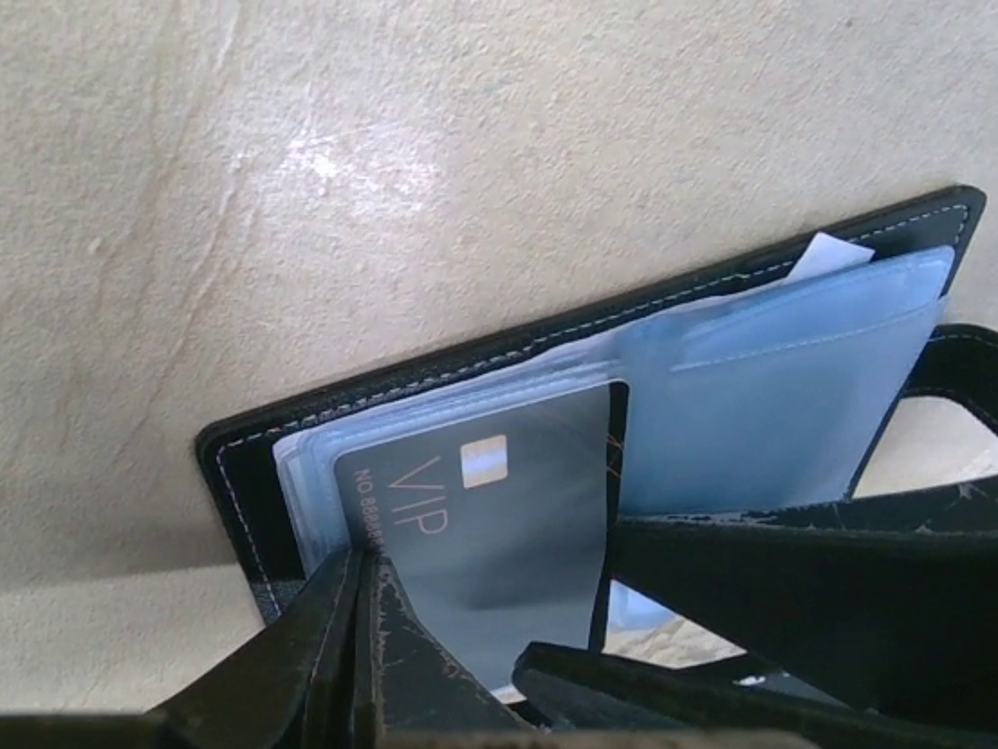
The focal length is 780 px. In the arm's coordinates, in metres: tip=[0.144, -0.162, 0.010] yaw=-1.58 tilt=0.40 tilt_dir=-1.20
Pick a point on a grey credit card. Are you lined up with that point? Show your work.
Grey credit card: pixel (477, 497)
Going straight down, the gripper lands at: (347, 540)
Offset right in the image ≈ 0.023 m
Offset up in the image ≈ 0.010 m
Image right, in the arm's axes = (cos(yaw), sin(yaw)) = (cos(-1.58), sin(-1.58)) = (-0.009, -1.000)
Image up, in the arm's axes = (-sin(yaw), cos(yaw)) = (1.000, -0.009)
Move = offset right · image right + offset up · image up = 0.023 · (-0.009, -1.000) + 0.010 · (1.000, -0.009) = (0.010, -0.023) m
Goal = tip + move = (0.144, -0.162) + (0.010, -0.023) = (0.154, -0.185) m
Distance to move = √(0.010² + (-0.023)²) = 0.025 m
Lined up (within 0.02 m)? 0.025 ≥ 0.02, so no
